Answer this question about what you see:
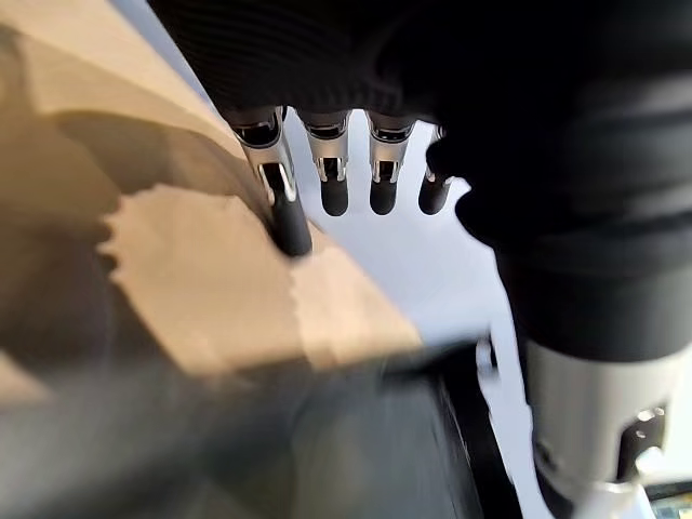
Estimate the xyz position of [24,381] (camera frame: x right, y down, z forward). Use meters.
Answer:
(-0.065, 0.020, 0.067)

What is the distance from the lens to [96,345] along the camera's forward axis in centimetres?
8.0

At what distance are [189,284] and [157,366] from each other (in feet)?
0.092

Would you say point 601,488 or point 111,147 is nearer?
point 601,488

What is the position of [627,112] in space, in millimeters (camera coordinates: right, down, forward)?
(35, -21, 44)

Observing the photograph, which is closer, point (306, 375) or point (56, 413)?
point (56, 413)

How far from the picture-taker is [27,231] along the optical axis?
78 millimetres

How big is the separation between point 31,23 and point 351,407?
17.3cm

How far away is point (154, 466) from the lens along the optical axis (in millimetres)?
79

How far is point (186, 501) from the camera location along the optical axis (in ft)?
0.266

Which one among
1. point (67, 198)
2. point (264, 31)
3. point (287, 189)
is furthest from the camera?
point (287, 189)

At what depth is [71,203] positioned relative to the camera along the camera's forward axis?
0.090 metres

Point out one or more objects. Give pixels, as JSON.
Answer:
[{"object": "flat carton", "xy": [207, 269]}]

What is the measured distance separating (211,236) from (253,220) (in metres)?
0.028

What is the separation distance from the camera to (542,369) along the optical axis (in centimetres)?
7.0

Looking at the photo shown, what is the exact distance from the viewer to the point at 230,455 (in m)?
0.094

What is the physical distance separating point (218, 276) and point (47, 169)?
5.3cm

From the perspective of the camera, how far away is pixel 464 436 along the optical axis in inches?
6.46
